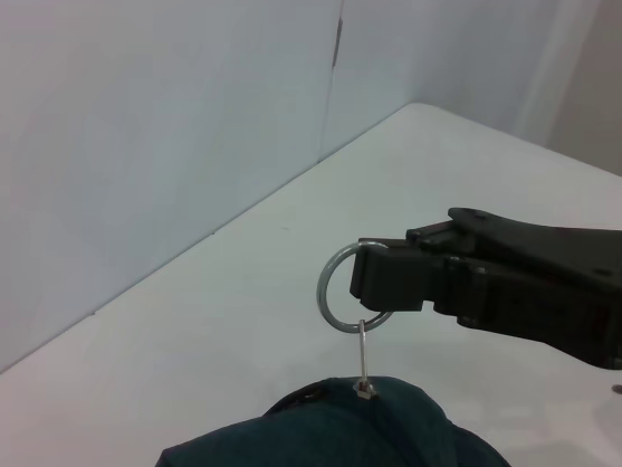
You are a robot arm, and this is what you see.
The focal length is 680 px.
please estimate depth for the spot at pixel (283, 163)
626 mm

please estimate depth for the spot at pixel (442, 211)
654 mm

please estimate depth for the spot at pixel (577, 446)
458 mm

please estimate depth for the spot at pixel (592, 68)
1404 mm

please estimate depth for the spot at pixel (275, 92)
558 mm

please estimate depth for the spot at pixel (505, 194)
694 mm

